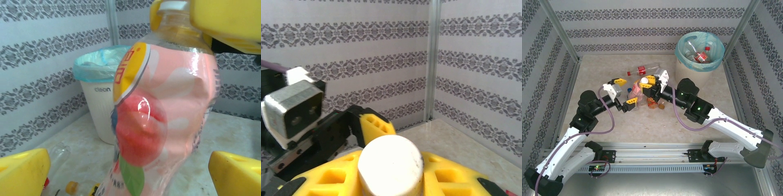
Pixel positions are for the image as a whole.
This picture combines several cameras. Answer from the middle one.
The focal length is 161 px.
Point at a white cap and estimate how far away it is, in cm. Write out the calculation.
Pixel: (389, 163)
Edges: (357, 165), (423, 165)
Apparent size = 423 − 357 = 66 px
Physical size ≈ 2.9 cm
Depth = focal length × physical size / apparent size = 161 × 2.9 / 66 = 7.1 cm
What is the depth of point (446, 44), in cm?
74.2
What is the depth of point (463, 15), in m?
0.635
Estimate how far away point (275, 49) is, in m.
0.505
